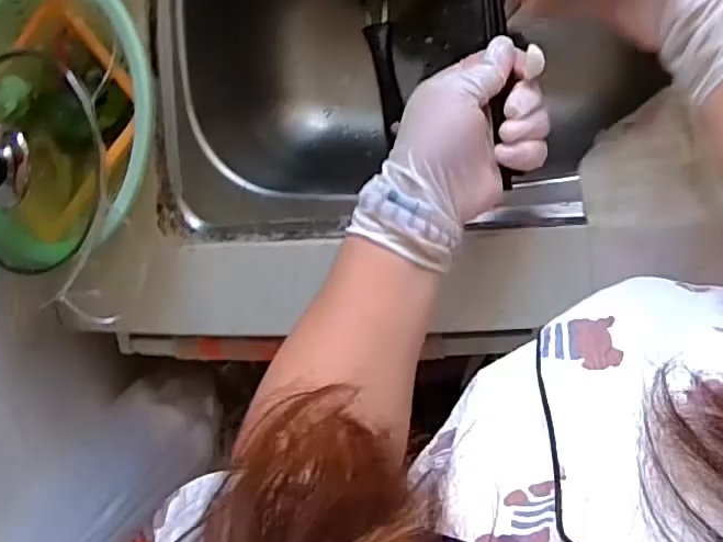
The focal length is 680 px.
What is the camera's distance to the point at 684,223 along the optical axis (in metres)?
0.443

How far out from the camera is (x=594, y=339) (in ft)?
1.019

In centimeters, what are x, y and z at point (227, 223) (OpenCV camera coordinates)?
(-11.2, -3.6, 55.3)

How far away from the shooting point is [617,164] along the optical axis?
0.453 m

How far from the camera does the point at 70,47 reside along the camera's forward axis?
48.7 centimetres

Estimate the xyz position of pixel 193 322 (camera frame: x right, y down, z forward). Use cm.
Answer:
(-14.5, 4.6, 56.6)

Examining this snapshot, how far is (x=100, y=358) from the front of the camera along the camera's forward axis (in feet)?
2.131

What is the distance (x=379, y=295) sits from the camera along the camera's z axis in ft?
1.240

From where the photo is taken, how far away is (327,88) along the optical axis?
64.6cm

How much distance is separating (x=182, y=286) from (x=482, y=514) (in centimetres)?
38.2

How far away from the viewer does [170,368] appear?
2.205 ft

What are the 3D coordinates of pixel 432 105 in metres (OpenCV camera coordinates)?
(0.039, -0.093, 0.372)

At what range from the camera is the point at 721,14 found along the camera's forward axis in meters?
0.316
